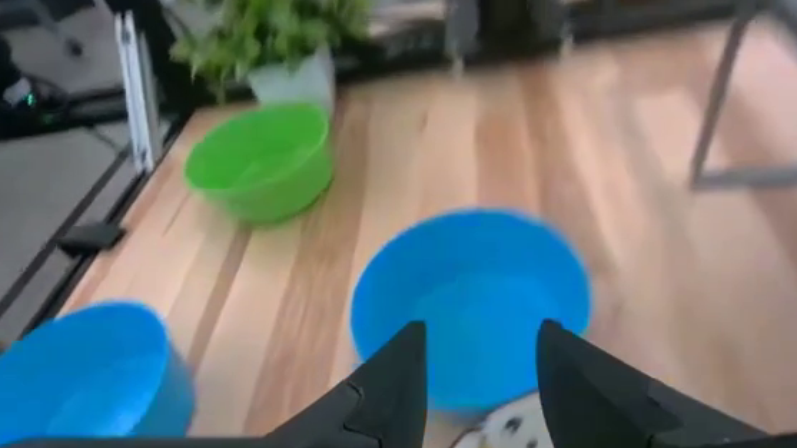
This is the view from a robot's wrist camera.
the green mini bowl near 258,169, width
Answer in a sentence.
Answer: Measured across, the green mini bowl near 258,169 comes to 4.4 inches.
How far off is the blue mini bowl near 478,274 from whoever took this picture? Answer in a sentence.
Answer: From the lens, the blue mini bowl near 478,274 is about 11.6 inches away.
